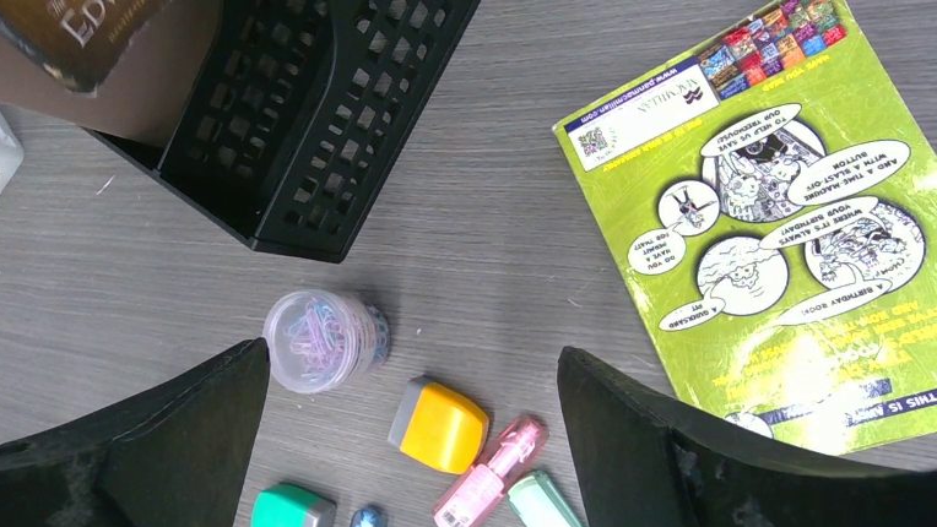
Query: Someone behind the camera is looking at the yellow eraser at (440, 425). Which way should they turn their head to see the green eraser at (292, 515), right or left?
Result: Left
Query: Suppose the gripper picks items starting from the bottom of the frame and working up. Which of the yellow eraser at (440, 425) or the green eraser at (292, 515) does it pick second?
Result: The yellow eraser
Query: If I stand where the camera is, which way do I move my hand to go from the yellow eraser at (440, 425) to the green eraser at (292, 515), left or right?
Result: Left
